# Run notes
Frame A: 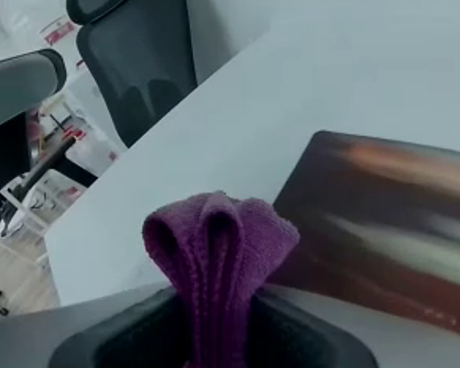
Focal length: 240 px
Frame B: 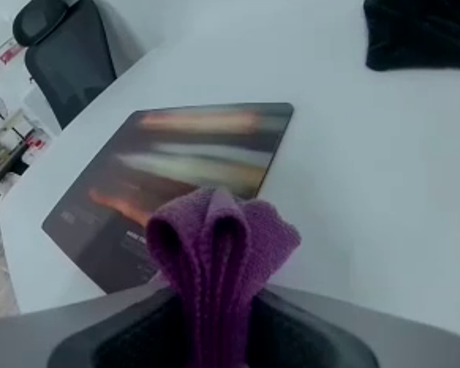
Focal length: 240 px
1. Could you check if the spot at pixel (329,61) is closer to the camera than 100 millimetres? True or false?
False.
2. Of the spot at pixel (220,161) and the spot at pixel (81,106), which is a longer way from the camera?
The spot at pixel (81,106).
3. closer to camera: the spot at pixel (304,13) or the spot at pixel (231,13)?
The spot at pixel (304,13).
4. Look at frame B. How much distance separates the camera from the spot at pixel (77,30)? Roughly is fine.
633 millimetres.
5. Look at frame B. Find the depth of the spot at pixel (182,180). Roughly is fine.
203 millimetres.
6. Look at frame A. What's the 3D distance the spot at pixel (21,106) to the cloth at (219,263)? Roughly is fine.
118 millimetres.
